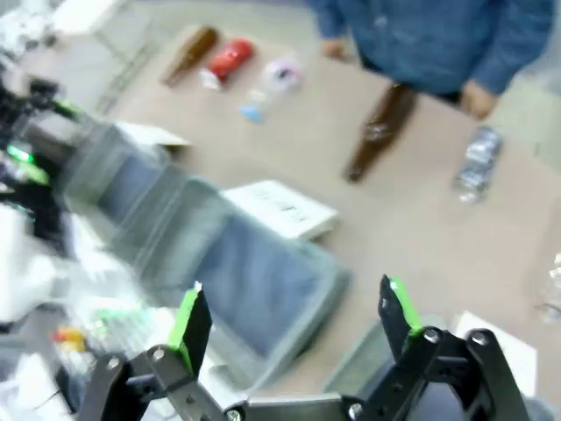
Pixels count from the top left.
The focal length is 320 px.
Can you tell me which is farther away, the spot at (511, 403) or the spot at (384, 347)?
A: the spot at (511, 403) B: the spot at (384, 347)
B
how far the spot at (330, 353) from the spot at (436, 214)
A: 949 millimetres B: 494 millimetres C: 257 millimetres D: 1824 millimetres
C
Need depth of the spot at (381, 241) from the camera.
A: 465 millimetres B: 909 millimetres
A
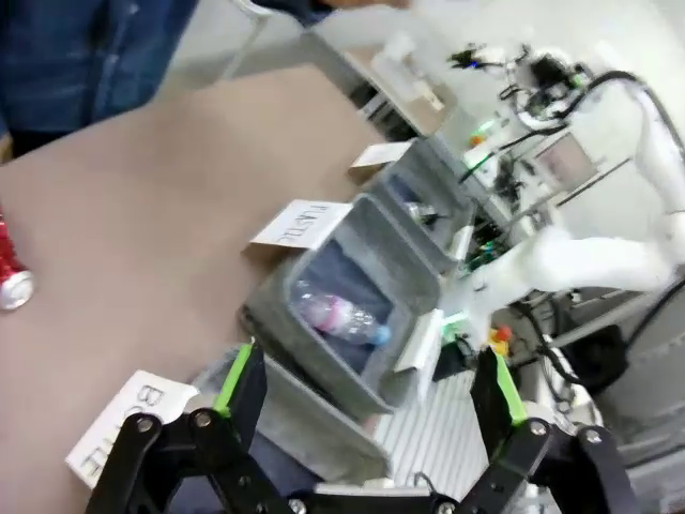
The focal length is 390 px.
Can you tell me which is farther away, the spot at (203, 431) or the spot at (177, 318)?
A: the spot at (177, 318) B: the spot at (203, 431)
A
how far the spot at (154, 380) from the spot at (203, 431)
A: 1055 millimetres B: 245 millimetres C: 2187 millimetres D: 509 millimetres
B
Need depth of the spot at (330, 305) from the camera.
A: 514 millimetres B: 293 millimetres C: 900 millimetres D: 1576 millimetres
A
